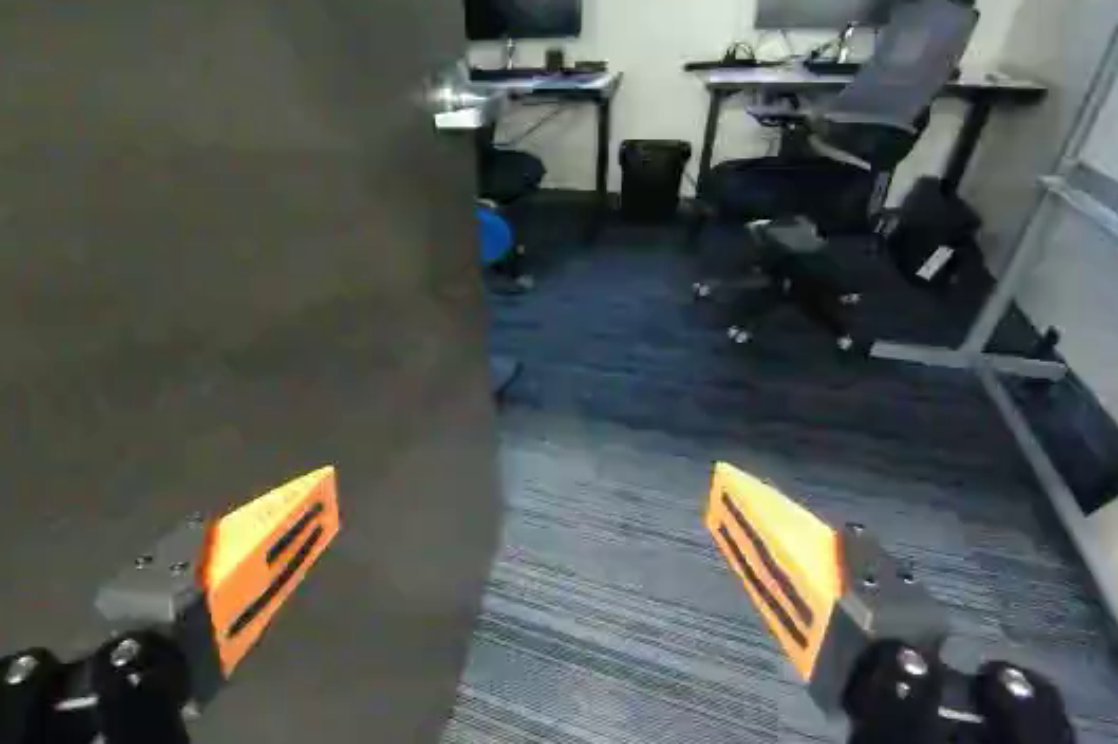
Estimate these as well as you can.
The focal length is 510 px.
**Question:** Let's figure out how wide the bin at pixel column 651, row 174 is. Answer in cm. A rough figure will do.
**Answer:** 32cm.

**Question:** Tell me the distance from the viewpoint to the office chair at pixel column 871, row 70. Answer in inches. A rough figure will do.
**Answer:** 65in.

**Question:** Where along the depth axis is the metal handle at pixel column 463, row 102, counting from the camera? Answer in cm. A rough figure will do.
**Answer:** 65cm.

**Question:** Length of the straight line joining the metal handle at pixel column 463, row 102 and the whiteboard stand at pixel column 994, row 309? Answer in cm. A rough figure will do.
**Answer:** 174cm.

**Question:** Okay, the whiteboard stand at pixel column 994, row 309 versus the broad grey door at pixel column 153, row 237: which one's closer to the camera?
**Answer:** The broad grey door.

